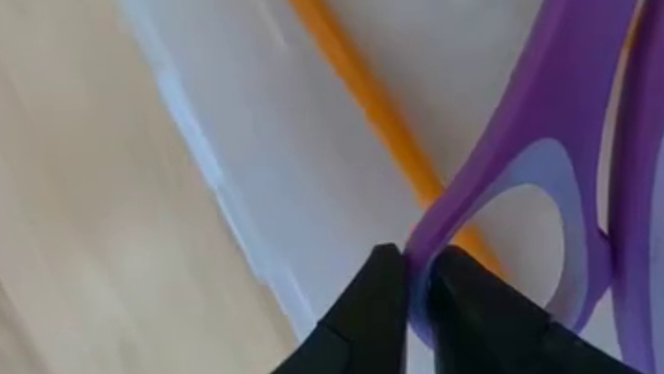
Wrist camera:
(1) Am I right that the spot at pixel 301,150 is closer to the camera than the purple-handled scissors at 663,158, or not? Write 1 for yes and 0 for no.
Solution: 0
